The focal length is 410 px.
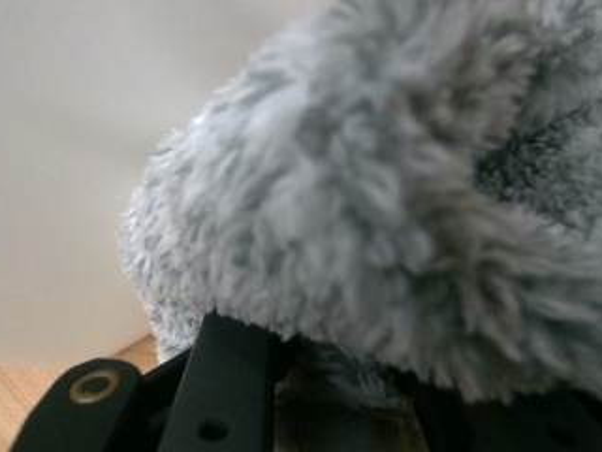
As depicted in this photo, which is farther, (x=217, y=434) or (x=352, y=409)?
(x=352, y=409)

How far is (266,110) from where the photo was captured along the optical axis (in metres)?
0.065

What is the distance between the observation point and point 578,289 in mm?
62

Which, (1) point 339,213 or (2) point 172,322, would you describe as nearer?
(1) point 339,213

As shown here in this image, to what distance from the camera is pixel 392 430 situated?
76 mm

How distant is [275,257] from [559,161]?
5.3 centimetres

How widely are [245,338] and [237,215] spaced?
0.069ft

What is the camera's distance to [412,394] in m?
0.072

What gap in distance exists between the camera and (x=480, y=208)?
0.062 metres

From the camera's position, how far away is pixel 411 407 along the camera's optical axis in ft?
0.248

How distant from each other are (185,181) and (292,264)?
0.026 meters

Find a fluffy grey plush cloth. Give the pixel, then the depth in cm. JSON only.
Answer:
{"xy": [414, 206], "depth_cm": 6.1}

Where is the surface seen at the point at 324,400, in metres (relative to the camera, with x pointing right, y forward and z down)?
(0.004, 0.078, 0.033)

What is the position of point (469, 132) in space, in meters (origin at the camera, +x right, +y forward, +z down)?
(0.027, 0.066, -0.015)

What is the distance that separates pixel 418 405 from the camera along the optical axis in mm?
69

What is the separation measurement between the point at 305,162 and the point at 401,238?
0.060 feet

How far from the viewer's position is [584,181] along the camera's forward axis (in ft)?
0.235
